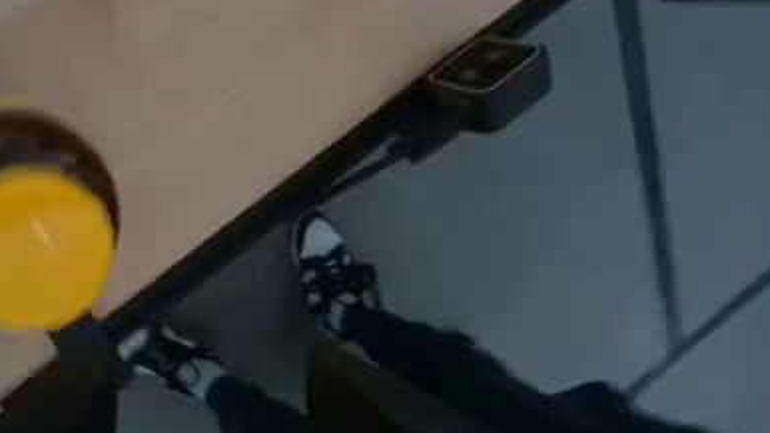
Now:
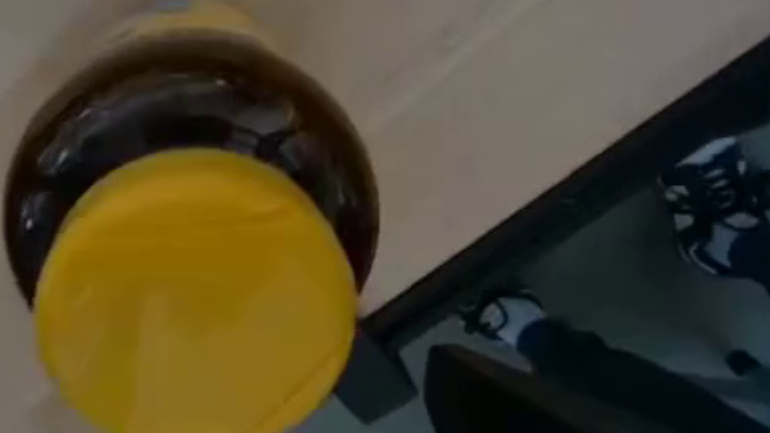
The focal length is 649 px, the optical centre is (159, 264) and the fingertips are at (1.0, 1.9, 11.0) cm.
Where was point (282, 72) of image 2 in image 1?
[70, 136]
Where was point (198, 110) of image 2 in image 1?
[27, 151]
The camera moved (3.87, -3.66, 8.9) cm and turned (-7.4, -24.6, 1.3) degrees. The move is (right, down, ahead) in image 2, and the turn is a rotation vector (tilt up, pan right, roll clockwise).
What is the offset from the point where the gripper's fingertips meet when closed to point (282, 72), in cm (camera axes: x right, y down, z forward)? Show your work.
Match in image 1: (70, 136)
Lens distortion: small
With the camera's turn undone = (70, 136) rotated by (7.4, 24.6, -1.3) degrees = (353, 38)
Disparity in x = 353 − 282 = 71 px
Pixels from centre = 353 − 159 = 194 px
Depth = (focal length × move right − pixels from centre × move ahead) ÷ disparity = (649 × 3.87 − 194 × 8.9) ÷ 71 = (2511.63 − 1726.6) ÷ 71 = 785.03 ÷ 71 = 11.1 cm
Right of the camera = (x − centre x) × depth ÷ focal length = (282 − 159) × 11.1 ÷ 649 = 2.1 cm
Down from the camera = (y − centre y) × depth ÷ focal length = (72 − 264) × 11.1 ÷ 649 = -3.3 cm
Offset = (right, down, depth) − fingertips = (2.1, -3.3, 11.1) − (1.0, 1.9, 11.0) = (1.1, -5.2, 0.1) cm
Is that point where the fingertips would close? no
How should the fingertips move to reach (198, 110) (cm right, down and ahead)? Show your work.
Match in image 1: (27, 151)
Lens distortion: small
With the camera's turn undone = (27, 151) rotated by (7.4, 24.6, -1.3) degrees = (307, 60)
Disparity in x = 307 − 198 = 109 px
Pixels from centre = 307 − 159 = 148 px
Depth = (focal length × move right − pixels from centre × move ahead) ÷ disparity = (649 × 3.87 − 148 × 8.9) ÷ 109 = (2511.63 − 1317.2) ÷ 109 = 1194.43 ÷ 109 = 11.0 cm
Right of the camera = (x − centre x) × depth ÷ focal length = (198 − 159) × 11.0 ÷ 649 = 0.7 cm
Down from the camera = (y − centre y) × depth ÷ focal length = (110 − 264) × 11.0 ÷ 649 = -2.6 cm
Offset = (right, down, depth) − fingertips = (0.7, -2.6, 11.0) − (1.0, 1.9, 11.0) = (-0.3, -4.5, 0.0) cm
Is that point where the fingertips would close? no
